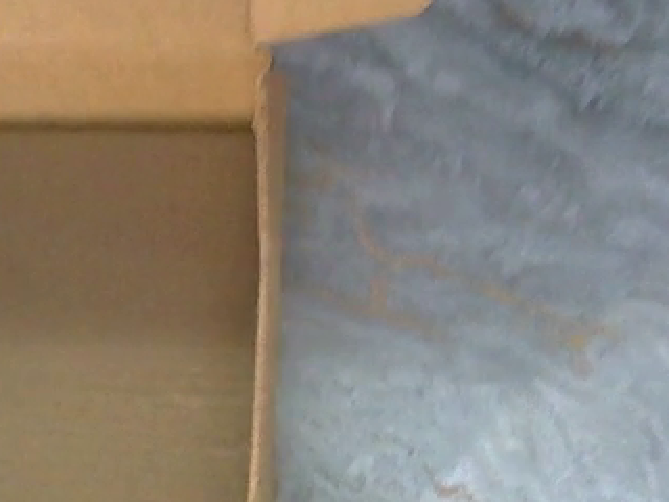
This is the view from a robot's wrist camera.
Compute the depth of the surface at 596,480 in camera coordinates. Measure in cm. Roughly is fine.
Around 21 cm

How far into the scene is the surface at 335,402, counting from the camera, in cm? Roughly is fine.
Around 21 cm

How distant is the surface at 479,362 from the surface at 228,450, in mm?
Around 69 mm

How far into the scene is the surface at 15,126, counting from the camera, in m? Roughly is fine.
Around 0.22 m

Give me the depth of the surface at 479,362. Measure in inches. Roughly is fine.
Around 8 in

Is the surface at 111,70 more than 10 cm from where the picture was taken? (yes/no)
Yes

